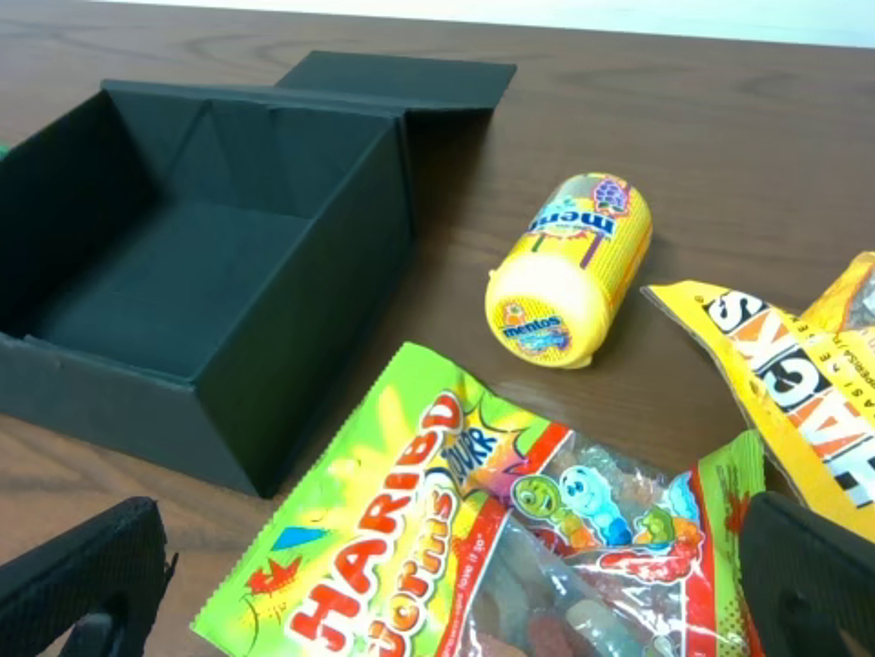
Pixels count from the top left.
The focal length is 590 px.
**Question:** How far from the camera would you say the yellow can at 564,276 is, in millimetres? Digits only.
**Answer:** 250

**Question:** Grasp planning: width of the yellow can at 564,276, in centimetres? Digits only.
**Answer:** 5.3

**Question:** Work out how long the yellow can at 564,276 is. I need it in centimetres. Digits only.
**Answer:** 9.8

